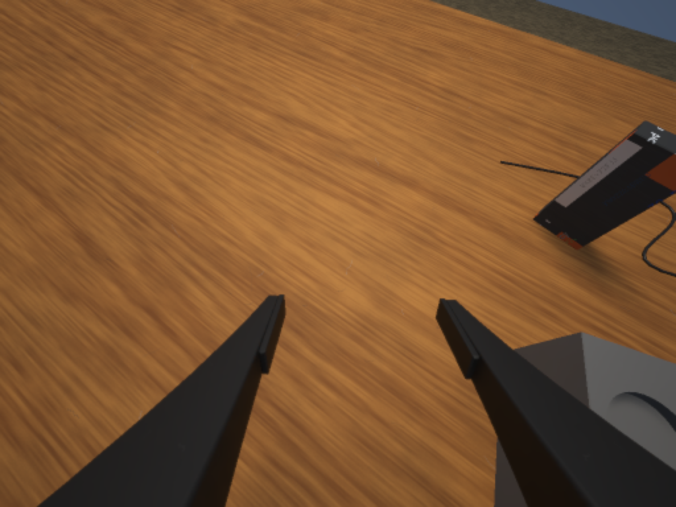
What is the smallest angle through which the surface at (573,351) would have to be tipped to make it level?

90°

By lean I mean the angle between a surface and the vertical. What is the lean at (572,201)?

0°

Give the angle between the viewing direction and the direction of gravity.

29°

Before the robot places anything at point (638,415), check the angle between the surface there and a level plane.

0°

